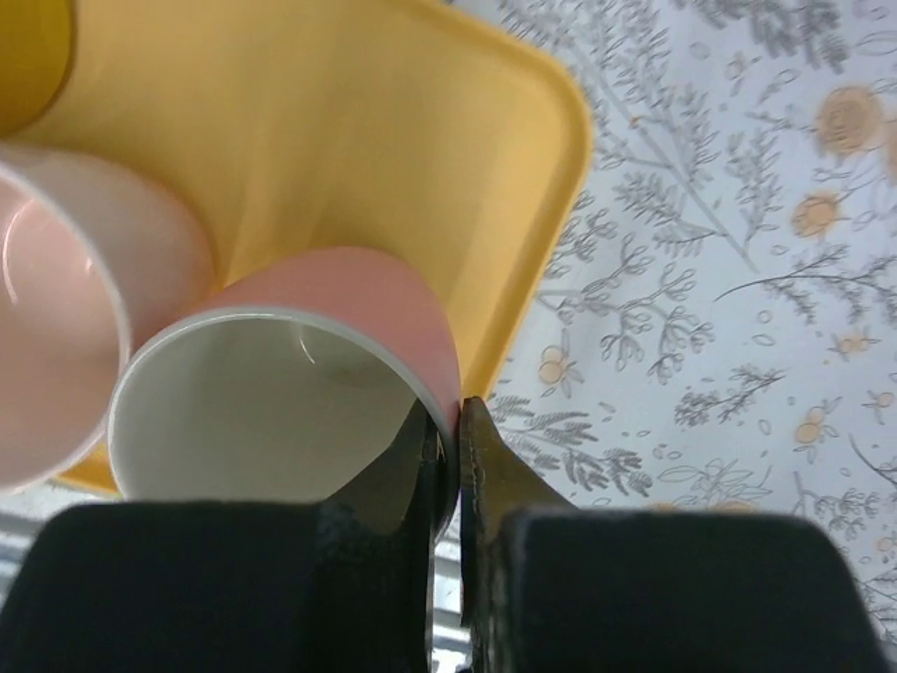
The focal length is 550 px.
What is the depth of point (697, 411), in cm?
25.9
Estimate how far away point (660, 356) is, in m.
0.249
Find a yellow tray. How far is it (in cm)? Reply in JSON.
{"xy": [394, 126], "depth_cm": 20.5}
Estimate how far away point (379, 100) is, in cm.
20.2
